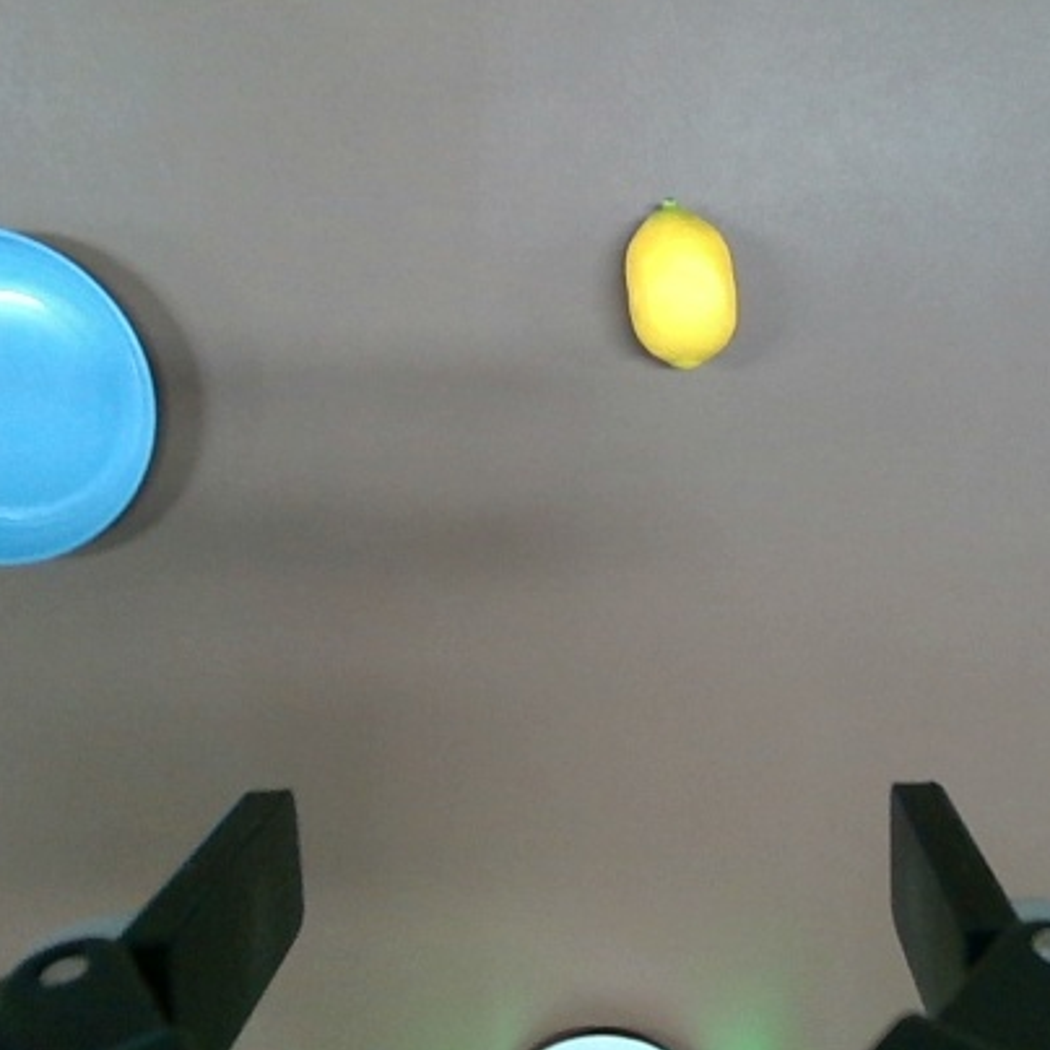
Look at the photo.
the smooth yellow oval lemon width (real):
6 cm
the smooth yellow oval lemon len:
9 cm
